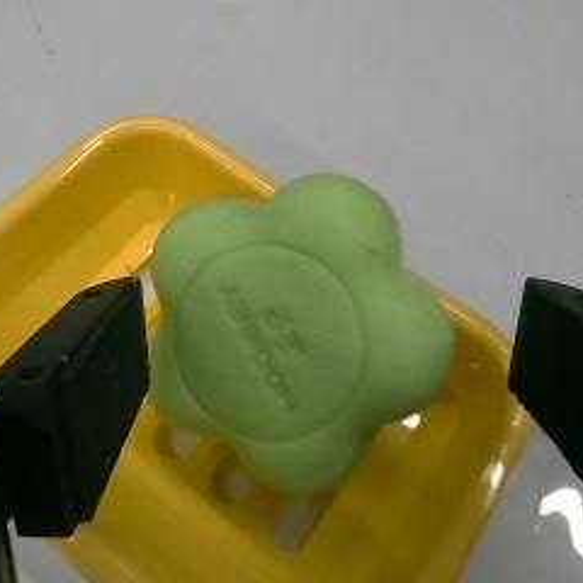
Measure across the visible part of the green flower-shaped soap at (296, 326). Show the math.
Actual span ≈ 5.6 cm
Opposite edges: (179, 433), (400, 232)
Span in the image = √((400 - 179)² + (433 - 232)²) = 299 px
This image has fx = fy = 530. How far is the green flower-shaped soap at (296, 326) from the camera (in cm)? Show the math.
Depth = focal length × actual span / span in the image = 530 × 5.6 / 299 = 9.9 cm
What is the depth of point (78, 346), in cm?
7.0
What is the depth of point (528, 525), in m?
0.14
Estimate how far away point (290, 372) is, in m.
0.10
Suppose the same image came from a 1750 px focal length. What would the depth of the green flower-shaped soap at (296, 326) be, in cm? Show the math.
Depth = focal length × actual span / span in the image = 1750 × 5.6 / 299 = 32.8 cm
